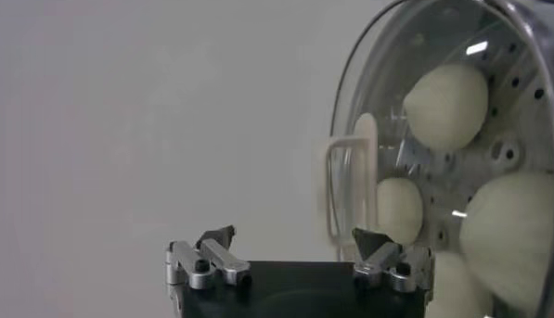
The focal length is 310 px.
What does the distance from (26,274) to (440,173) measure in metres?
0.634

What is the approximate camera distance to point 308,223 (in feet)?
1.771

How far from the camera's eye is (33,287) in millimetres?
508

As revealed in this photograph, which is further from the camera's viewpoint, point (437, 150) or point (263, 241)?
point (263, 241)

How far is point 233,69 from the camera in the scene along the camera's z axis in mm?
501

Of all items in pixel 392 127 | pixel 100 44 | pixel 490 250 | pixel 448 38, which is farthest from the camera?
pixel 100 44

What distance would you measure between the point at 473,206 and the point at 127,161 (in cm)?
48.6

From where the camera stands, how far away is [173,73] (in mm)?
496

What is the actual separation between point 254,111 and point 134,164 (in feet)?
0.710

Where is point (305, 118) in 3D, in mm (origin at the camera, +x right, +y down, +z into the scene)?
(49, -69, 515)

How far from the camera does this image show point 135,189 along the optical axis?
50.7 centimetres

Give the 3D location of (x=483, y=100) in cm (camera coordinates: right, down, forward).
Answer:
(16.3, -4.6, 23.6)

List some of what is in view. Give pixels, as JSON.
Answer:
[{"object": "handle", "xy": [326, 192]}]

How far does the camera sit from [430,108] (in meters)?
0.252

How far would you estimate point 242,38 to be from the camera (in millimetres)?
499

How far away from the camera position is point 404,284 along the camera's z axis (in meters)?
0.142

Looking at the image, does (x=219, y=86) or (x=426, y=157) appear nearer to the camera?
(x=426, y=157)

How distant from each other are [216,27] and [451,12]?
36.4cm
